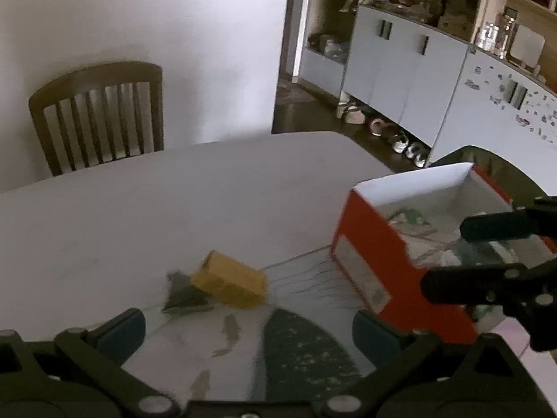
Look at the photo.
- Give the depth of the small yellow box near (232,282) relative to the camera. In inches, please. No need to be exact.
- around 12 inches
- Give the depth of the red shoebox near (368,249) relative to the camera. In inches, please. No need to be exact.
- around 13 inches
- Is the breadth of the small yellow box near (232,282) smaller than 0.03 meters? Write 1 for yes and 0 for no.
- 0
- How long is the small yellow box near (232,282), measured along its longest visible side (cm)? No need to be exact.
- around 7 centimeters
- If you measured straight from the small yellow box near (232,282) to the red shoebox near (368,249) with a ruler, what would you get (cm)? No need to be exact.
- around 15 centimeters
